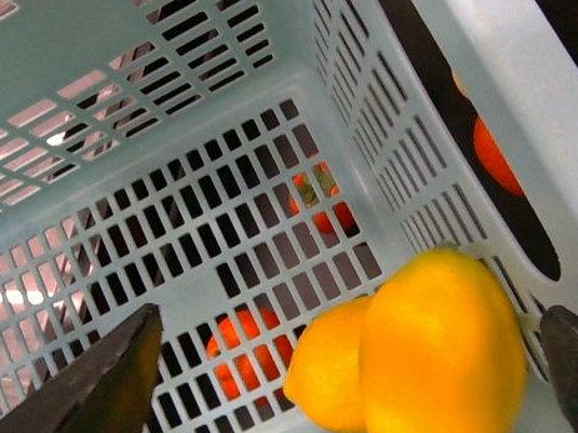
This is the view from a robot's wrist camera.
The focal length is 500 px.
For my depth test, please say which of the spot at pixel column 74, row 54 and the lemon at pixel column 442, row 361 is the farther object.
the spot at pixel column 74, row 54
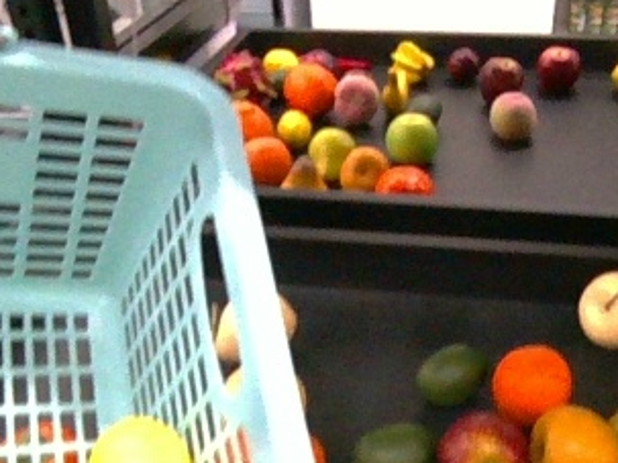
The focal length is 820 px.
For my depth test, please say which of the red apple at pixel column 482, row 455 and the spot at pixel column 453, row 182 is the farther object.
the spot at pixel column 453, row 182
